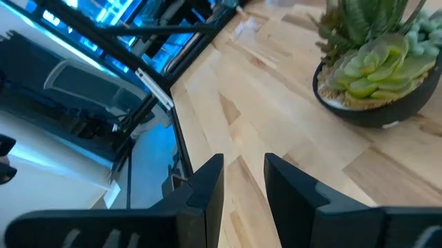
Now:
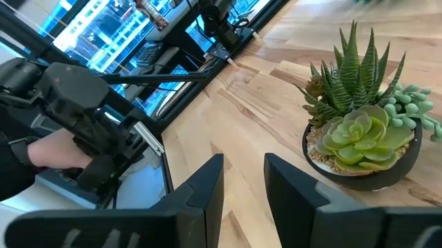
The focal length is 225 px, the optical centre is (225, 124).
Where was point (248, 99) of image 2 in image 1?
[258, 48]
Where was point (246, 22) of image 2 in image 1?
out of view
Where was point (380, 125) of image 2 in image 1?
[398, 54]
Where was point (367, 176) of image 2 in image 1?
[378, 109]
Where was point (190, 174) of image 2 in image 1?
[199, 125]
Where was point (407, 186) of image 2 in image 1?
[418, 122]
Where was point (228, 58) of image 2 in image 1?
[236, 7]
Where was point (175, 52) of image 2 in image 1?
[181, 4]
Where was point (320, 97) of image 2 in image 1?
[334, 30]
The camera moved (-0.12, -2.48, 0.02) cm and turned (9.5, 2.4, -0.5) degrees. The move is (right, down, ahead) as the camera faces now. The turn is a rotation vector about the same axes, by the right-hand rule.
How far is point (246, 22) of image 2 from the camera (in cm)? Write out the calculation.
Same point in image 1: out of view, so can't triangulate
Depth ≈ 68.8 cm
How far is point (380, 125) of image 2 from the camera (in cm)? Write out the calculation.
Same point in image 1: (398, 54)
Lens distortion: small
Without the rotation = (398, 54) rotated by (-9.5, -2.4, 0.5) degrees = (378, 96)
Disparity in y = 96 - 125 = -29 px
Pixels from centre = 96 - 124 = -28 px
Depth = (focal length · move down - pixels from centre · move ahead) / disparity = (225 · (-2.48) - (-28) · 0.02) / (-29) = (-558 - (-0.56)) / (-29) = -557.44 / (-29) = 19.2 cm
